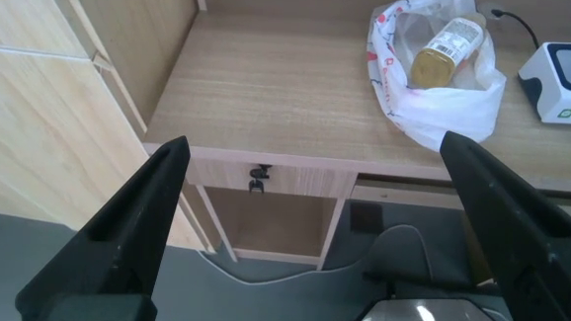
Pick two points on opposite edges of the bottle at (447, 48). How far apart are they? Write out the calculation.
Physical size: about 5.5 cm
Edges: (434, 38), (462, 60)
Size in the image = sqrt((462 - 434)^2 + (60 - 38)^2) = 36 px
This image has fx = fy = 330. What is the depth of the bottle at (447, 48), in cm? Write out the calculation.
Depth = focal length * physical size / size in the image = 330 * 5.5 / 36 = 50.4 cm
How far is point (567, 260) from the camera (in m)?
0.074
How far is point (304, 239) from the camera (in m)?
1.019
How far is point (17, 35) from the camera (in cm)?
38.8
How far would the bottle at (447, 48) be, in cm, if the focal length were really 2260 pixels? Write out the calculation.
Depth = focal length * physical size / size in the image = 2260 * 5.5 / 36 = 345.3 cm
